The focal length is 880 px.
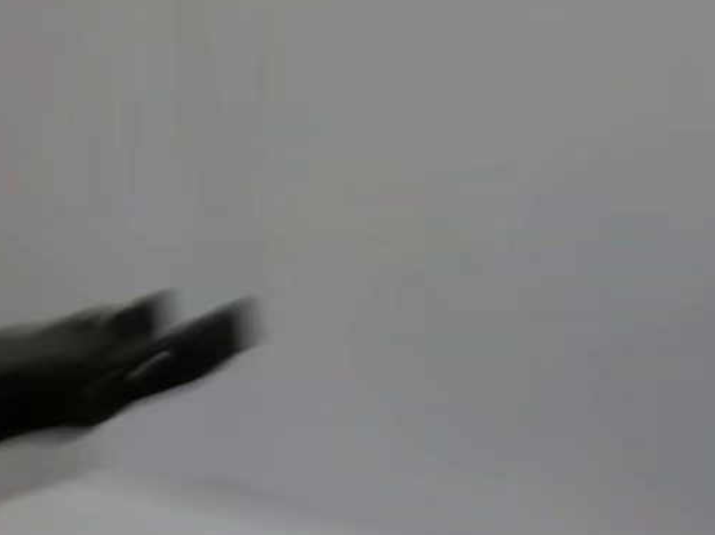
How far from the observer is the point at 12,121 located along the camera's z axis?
2.370 ft

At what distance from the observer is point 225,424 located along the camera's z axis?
24.18 inches

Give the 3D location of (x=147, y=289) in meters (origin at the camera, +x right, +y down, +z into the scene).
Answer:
(-0.157, 0.016, 0.652)

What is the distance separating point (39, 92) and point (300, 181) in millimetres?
273

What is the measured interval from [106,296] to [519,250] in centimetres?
35.3

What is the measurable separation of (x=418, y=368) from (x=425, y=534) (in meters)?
0.096

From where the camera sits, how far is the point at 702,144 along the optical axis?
407mm

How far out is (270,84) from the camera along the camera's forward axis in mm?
567

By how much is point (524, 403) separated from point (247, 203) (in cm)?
23.2

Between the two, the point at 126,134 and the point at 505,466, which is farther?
the point at 126,134

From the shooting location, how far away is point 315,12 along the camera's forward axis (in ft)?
1.771

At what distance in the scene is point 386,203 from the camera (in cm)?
52.3

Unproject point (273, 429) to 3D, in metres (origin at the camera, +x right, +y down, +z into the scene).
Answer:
(-0.056, 0.109, 0.588)

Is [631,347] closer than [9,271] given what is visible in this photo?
Yes

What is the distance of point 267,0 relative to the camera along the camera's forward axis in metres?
0.560

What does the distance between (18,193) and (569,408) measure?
49.3 cm

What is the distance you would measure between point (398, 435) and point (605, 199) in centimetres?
18.9

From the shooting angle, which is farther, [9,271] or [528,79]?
[9,271]

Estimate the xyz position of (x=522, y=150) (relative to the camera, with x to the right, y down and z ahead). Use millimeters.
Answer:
(86, -61, 460)

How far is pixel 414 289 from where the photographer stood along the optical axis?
513 millimetres

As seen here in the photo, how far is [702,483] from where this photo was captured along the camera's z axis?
421 millimetres
